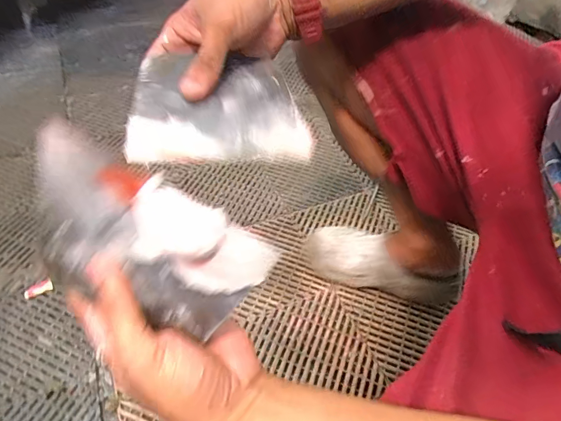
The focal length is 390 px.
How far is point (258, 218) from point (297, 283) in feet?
0.577

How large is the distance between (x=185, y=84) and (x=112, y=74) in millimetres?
1024

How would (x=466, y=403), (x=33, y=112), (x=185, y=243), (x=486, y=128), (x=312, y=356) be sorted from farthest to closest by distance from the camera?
(x=33, y=112) > (x=312, y=356) > (x=486, y=128) > (x=466, y=403) > (x=185, y=243)

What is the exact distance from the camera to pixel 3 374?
2.006 ft

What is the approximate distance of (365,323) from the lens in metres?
0.706

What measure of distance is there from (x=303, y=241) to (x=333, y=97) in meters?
0.407

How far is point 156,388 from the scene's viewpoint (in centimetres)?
21.5

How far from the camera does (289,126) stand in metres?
0.329

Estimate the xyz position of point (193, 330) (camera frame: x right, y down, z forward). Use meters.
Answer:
(-0.055, 0.075, 0.246)

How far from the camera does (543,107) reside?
0.421m

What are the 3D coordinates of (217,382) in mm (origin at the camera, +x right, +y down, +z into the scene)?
(-37, 101, 229)

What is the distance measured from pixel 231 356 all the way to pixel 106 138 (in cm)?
90.0

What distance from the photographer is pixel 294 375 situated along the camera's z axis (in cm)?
63.5

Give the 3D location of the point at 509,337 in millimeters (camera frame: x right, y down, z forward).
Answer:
(183, 102, 314)

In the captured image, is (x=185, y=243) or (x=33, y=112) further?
(x=33, y=112)

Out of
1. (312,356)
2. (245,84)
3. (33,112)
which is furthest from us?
(33,112)

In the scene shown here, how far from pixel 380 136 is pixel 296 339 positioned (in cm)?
38.3

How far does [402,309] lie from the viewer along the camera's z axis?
0.725 m

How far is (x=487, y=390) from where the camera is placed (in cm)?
28.8

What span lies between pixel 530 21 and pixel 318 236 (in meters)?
1.429

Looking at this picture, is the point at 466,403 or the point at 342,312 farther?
the point at 342,312

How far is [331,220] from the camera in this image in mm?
867

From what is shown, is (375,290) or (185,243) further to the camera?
(375,290)
